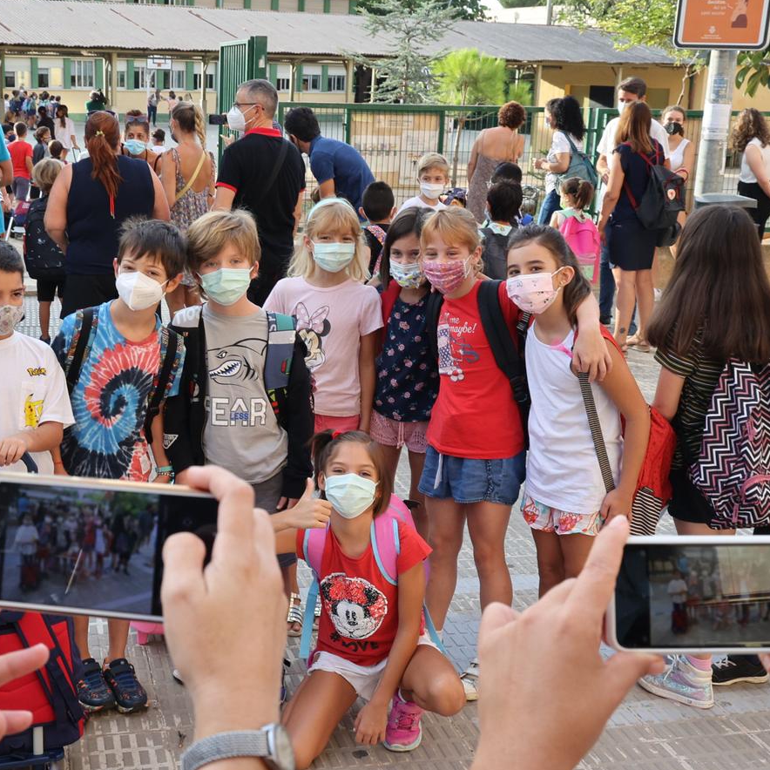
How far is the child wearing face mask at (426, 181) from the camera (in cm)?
693.8
